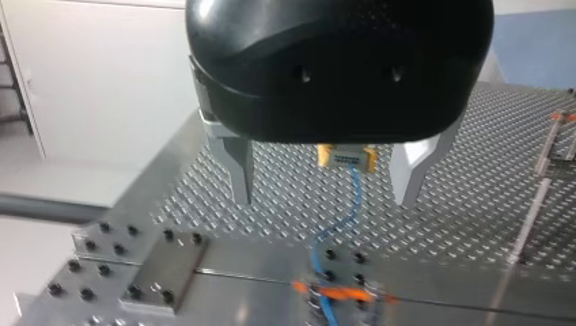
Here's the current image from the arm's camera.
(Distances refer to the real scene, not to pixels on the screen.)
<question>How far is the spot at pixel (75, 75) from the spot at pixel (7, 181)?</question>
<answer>54.3 centimetres</answer>
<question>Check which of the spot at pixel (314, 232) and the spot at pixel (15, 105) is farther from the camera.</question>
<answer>the spot at pixel (15, 105)</answer>
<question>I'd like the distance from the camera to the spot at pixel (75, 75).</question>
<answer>160.7 centimetres</answer>
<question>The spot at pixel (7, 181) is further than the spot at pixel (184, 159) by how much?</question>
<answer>112.5 centimetres</answer>
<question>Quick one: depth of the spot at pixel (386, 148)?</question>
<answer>64.8 centimetres</answer>
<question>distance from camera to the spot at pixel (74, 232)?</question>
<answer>47.3 centimetres</answer>
